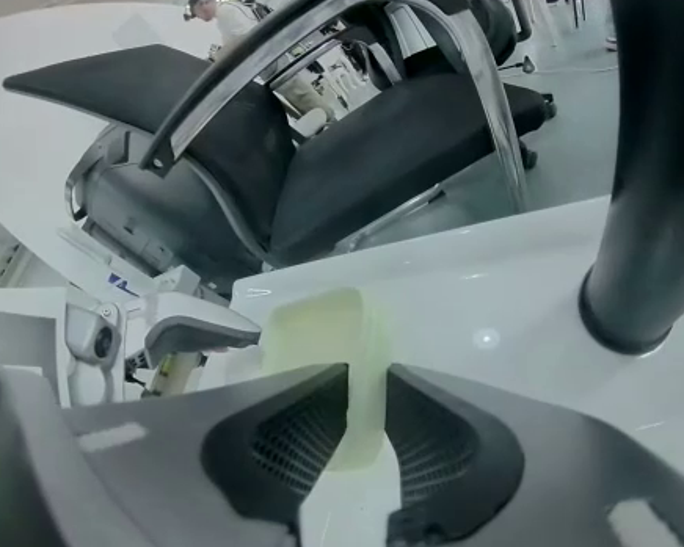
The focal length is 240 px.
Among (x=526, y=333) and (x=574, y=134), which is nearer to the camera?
(x=526, y=333)

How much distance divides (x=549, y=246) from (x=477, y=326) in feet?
0.181

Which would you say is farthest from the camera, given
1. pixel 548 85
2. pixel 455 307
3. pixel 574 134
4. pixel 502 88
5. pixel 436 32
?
pixel 548 85

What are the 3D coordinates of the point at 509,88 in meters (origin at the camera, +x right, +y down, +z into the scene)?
(0.237, -0.265, 0.228)

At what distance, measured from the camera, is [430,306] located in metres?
0.122

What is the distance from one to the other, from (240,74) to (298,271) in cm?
18.4

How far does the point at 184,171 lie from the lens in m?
0.848

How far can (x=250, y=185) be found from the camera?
0.332 m

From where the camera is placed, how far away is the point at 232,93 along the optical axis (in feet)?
0.562

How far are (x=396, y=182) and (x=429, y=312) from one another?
20.9 centimetres

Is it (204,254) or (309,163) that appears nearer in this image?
(309,163)

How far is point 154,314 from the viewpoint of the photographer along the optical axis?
0.459 ft

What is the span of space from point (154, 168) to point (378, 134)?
0.342 meters

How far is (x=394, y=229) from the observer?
88.1cm

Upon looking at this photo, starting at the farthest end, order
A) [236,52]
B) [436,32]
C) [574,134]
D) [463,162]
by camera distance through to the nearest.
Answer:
1. [574,134]
2. [436,32]
3. [463,162]
4. [236,52]

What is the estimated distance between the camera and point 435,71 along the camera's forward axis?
0.440m

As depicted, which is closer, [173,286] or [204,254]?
[173,286]

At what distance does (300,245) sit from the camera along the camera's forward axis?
13.34 inches

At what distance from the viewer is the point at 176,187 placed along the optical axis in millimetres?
824

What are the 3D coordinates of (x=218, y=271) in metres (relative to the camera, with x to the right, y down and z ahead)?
(-0.526, 0.001, 0.969)

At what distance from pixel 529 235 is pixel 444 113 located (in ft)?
0.971

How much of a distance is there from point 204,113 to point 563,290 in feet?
0.979

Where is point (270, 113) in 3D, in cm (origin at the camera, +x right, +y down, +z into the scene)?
(-18.4, -38.3, 49.3)
